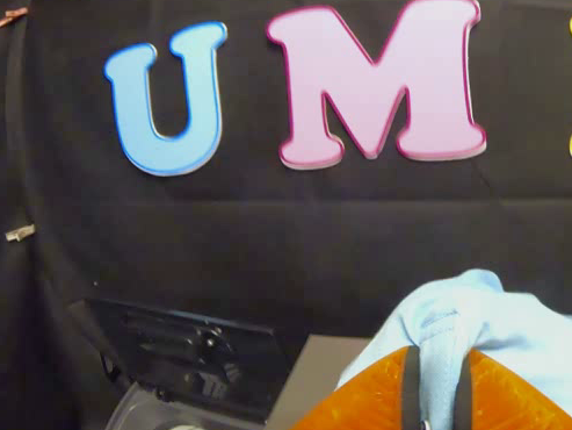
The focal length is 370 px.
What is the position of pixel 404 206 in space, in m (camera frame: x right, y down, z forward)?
(0.189, -0.016, 0.577)

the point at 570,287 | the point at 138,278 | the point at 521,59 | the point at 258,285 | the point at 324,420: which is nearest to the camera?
the point at 324,420

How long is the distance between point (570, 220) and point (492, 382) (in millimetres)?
557

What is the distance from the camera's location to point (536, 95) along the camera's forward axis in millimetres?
436

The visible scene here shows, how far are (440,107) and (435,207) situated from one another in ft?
0.599

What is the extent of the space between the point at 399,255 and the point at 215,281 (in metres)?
0.404

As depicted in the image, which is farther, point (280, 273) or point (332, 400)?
point (280, 273)

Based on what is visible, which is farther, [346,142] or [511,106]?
[346,142]

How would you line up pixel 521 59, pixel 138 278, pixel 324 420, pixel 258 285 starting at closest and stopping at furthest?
pixel 324 420
pixel 521 59
pixel 258 285
pixel 138 278

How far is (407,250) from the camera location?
60.2 cm

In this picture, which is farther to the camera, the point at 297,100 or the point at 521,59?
the point at 297,100

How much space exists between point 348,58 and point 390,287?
449 mm

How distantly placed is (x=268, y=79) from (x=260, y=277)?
0.415 metres

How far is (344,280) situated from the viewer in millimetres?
670

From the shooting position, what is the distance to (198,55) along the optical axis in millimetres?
628

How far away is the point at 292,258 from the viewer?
2.266 feet

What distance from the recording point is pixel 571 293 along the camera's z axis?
0.526m

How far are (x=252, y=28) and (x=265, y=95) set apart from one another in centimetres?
14.1

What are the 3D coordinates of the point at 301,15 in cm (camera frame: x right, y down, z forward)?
(-0.6, -36.0, 53.0)

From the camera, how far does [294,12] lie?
1.752 ft

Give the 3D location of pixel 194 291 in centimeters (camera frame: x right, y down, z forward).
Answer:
(-22.5, 19.5, 83.0)

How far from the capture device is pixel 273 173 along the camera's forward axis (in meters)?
0.645

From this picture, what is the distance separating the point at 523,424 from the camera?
68mm
